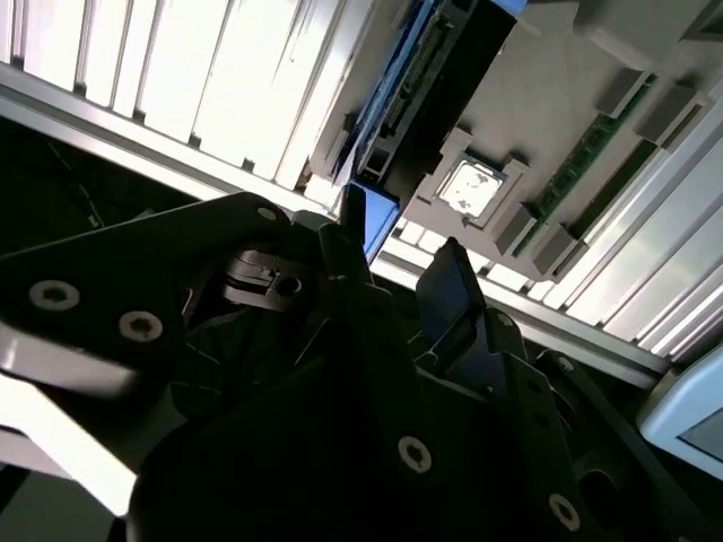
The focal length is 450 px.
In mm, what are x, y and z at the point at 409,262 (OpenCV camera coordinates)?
(40, -5, 359)

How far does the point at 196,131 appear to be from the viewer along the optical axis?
1.012 ft

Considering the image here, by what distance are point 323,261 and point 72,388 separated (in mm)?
59

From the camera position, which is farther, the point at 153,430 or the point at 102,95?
the point at 102,95

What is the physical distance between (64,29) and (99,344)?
1.007 feet

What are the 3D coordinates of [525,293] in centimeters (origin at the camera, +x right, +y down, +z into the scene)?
(13.8, 2.0, 37.1)

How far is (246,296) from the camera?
0.105 metres

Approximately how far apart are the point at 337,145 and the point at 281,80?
0.178ft

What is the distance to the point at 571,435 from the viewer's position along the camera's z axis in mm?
100

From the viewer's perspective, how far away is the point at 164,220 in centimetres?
9.0

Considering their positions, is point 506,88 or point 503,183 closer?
point 506,88

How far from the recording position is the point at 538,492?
0.225ft

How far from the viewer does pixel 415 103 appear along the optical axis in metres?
0.148

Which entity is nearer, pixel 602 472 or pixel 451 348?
pixel 602 472

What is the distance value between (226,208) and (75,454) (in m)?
0.058

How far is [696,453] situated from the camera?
41.3 cm

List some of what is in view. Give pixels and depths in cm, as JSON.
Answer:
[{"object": "disk", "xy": [435, 85], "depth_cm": 14.4}]

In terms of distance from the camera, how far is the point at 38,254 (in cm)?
7.0
